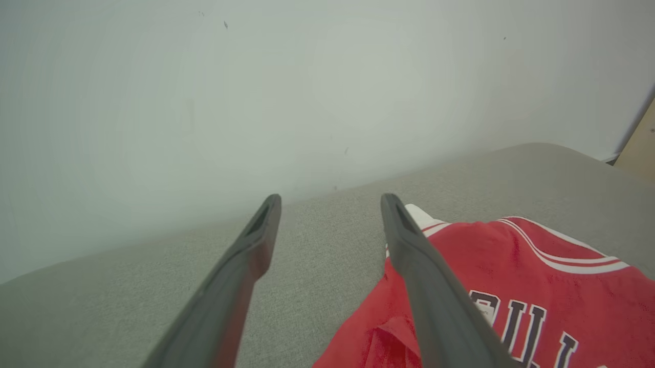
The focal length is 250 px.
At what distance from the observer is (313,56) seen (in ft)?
1.420

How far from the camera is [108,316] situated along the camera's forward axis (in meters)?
0.253

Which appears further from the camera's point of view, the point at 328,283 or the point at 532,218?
the point at 532,218

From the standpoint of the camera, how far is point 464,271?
0.802ft

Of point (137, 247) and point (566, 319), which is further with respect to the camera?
point (137, 247)

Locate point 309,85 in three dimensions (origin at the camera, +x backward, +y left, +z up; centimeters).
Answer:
(-45.6, 3.3, 20.3)

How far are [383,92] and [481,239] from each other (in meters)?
0.374

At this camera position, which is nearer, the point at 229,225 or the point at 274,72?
the point at 229,225

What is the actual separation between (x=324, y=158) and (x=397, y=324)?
1.312 ft

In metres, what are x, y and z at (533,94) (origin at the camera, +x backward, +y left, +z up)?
(-0.657, -0.567, 0.276)

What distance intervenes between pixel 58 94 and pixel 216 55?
23.7 centimetres

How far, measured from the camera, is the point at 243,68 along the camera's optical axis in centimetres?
40.6

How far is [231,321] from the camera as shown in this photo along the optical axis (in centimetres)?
6.3

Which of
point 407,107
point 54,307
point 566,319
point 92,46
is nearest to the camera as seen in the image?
point 566,319

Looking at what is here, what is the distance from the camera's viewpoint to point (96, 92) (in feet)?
1.165

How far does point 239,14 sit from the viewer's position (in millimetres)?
367

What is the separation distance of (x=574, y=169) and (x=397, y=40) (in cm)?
42.1

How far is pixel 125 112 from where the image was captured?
1.250 feet

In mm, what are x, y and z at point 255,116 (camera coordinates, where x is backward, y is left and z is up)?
(-452, 132, 144)

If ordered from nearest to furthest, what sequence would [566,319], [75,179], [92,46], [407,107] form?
[566,319] < [92,46] < [75,179] < [407,107]

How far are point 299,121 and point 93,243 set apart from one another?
1.548 feet

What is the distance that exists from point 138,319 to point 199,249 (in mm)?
101

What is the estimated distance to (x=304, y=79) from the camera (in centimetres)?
44.8
